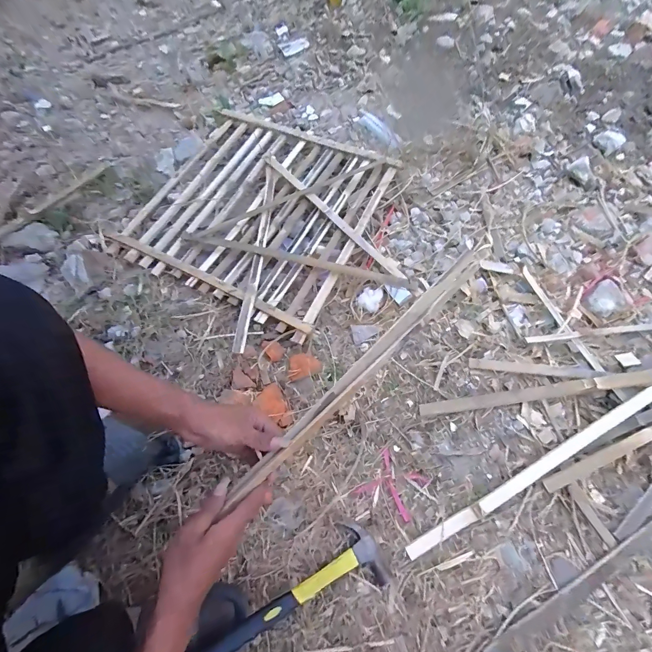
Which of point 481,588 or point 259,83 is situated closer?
point 481,588

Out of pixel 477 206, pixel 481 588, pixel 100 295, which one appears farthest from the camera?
pixel 477 206

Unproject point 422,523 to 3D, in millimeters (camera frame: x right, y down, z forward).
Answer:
(146, 299, 478)

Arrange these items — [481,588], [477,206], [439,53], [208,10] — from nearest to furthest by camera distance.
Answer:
1. [481,588]
2. [477,206]
3. [439,53]
4. [208,10]

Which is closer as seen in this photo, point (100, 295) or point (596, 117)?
point (100, 295)

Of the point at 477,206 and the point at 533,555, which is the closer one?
the point at 533,555

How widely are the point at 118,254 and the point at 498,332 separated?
31.68 inches

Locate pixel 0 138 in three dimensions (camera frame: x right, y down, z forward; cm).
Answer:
(-87.0, -50.2, 91.3)

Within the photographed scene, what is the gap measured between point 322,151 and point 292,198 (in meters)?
0.172

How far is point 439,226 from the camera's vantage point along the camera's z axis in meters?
0.755

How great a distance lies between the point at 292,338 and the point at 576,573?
1.847 ft

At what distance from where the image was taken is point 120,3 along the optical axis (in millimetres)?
1185

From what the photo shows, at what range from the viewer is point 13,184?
32.18 inches

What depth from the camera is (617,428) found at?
52.3 cm

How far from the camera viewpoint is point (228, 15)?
115.9 centimetres

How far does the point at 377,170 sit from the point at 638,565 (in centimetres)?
85.8

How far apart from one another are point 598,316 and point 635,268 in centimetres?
14.8

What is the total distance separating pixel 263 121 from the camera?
2.912 feet

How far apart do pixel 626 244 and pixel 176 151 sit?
1093mm

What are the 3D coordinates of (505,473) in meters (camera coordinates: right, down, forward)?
(0.296, 0.242, 0.520)

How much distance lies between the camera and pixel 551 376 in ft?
1.897

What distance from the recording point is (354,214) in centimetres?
75.1

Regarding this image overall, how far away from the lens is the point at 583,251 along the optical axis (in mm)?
711
